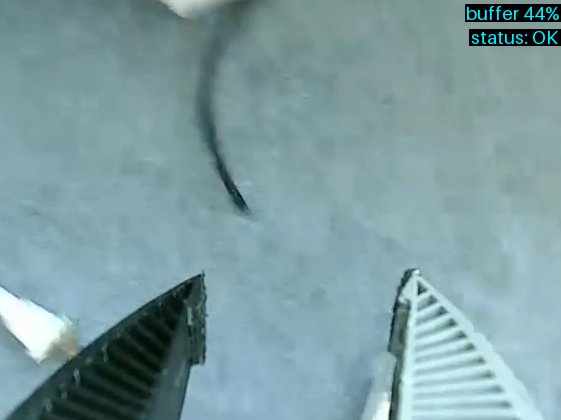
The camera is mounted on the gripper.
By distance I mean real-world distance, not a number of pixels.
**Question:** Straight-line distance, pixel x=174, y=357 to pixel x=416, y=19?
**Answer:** 0.194 m

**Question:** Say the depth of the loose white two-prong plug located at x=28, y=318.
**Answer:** 0.228 m

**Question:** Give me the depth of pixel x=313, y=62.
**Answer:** 0.237 m

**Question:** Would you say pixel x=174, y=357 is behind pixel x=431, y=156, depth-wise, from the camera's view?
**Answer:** no

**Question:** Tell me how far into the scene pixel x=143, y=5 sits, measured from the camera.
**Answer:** 0.223 m

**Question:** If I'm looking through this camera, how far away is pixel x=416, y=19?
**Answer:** 0.243 m

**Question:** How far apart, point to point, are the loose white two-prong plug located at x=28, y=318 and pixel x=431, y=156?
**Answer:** 0.186 m

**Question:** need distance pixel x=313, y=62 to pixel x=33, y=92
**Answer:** 0.116 m

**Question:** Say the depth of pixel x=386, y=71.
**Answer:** 0.243 m

